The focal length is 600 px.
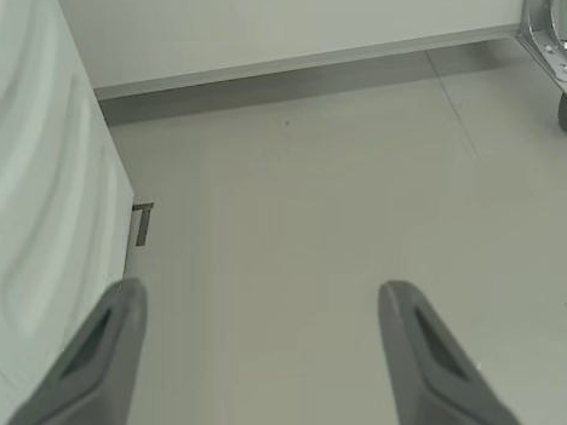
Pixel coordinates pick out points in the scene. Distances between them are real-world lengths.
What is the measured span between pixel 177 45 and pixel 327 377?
525mm

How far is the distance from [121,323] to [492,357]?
0.55 m

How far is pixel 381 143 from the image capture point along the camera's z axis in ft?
2.83

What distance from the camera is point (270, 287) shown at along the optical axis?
0.68 m

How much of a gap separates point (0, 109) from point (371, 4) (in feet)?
1.86

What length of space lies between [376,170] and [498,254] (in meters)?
0.21

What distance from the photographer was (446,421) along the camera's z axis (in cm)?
7.8

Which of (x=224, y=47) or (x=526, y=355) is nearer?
(x=526, y=355)

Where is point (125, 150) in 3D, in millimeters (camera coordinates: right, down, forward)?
(-248, -96, 923)

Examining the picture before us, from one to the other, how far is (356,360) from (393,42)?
0.50 metres

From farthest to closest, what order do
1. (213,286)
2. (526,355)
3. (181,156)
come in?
(181,156) → (213,286) → (526,355)

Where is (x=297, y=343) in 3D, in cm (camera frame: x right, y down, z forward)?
(1.2, 13.6, 61.4)

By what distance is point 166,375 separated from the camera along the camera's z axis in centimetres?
59.5

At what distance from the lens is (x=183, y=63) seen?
881 millimetres

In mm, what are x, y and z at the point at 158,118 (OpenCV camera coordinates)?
(-209, -154, 985)

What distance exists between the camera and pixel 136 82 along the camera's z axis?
89.4 centimetres

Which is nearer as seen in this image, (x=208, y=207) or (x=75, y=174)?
(x=75, y=174)

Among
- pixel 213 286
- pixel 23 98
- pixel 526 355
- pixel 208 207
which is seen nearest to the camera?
pixel 23 98

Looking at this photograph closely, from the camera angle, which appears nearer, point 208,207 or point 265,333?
point 265,333

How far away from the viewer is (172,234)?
76.3 cm

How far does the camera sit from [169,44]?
86.2cm

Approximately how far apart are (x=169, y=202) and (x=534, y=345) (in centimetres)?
48.5

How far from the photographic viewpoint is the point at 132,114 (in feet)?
3.30
